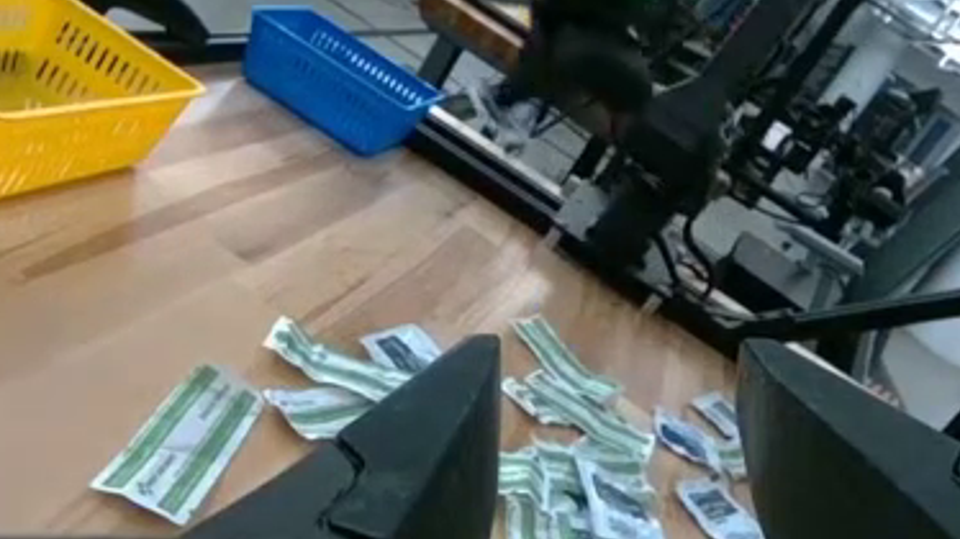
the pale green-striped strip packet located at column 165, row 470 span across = 3.5 cm.
